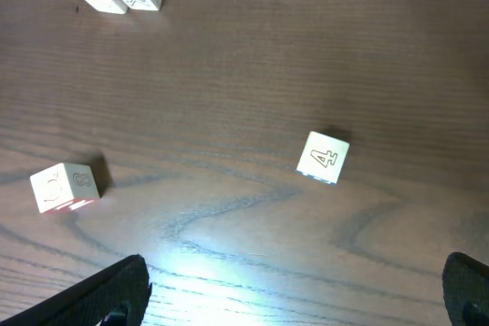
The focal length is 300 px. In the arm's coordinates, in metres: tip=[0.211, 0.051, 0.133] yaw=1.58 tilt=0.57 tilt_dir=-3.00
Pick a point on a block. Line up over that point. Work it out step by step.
Block: at (64, 186)
Where the gripper would land: (307, 236)
Offset right in the image ~ -0.185 m
Offset up in the image ~ 0.037 m
Image right, in the arm's axes = (cos(yaw), sin(yaw)) = (cos(1.58), sin(1.58)) = (-0.009, 1.000)
Image up, in the arm's axes = (-sin(yaw), cos(yaw)) = (-1.000, -0.009)
Move = offset right * image right + offset up * image up = -0.185 * (-0.009, 1.000) + 0.037 * (-1.000, -0.009) = (-0.035, -0.185) m
Goal = tip + move = (0.211, 0.051) + (-0.035, -0.185) = (0.176, -0.134) m
Length of the move = sqrt((-0.035)**2 + (-0.185)**2) = 0.188 m
Lined up already (within 0.02 m)? 0.188 >= 0.02, so no
